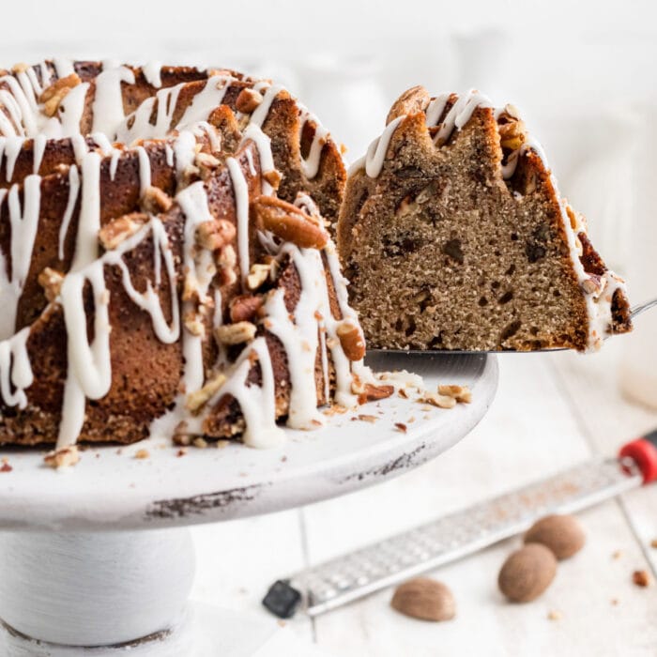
**Estimate the distance between the camera and the metal grater at (449, 537). In meters, please. No need to be exact.**
Close to 0.85 m.

**Estimate the distance between the camera and the pecan half at (288, 222). In meters, please. No need to be exact.**
Close to 0.56 m.

**Estimate the distance between the camera and pixel (557, 380). In meters, please. No need to be exact.**
Close to 1.11 m.

